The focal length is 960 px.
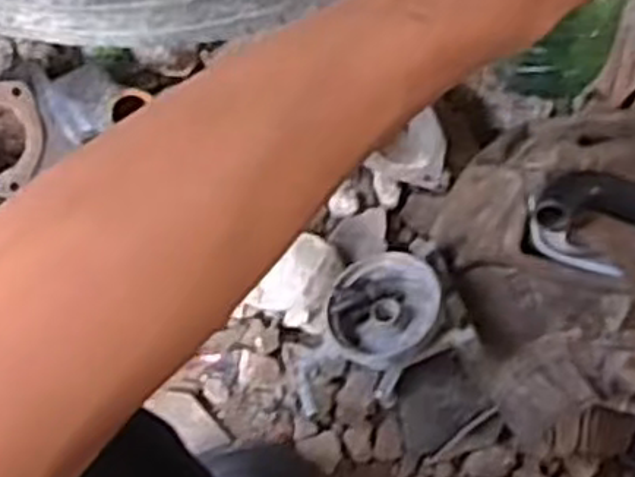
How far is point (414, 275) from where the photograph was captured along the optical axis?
669mm

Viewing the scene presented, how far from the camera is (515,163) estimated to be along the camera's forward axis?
26.32 inches

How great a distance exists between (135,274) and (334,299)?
43.6cm

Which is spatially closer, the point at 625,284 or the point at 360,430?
the point at 625,284

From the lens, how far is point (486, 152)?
0.696m

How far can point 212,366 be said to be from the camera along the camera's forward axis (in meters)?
0.676

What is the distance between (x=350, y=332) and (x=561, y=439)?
6.93 inches

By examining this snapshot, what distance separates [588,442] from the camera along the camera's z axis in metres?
0.706

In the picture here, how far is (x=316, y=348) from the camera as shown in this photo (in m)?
0.671

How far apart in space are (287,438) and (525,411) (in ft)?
0.543

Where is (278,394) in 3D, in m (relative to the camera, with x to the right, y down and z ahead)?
(-0.028, 0.112, 0.682)

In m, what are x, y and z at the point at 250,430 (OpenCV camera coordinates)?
(-0.048, 0.139, 0.681)

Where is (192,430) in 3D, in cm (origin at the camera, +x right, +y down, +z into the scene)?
(-8.9, 13.8, 67.3)

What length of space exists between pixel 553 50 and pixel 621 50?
0.245 meters

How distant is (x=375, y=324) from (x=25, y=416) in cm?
46.6

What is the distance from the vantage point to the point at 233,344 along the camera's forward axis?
678 mm

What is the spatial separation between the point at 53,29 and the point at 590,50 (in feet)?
1.025

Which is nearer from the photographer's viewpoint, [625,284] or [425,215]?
[625,284]

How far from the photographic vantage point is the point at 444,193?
28.09 inches

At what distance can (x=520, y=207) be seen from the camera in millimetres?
643
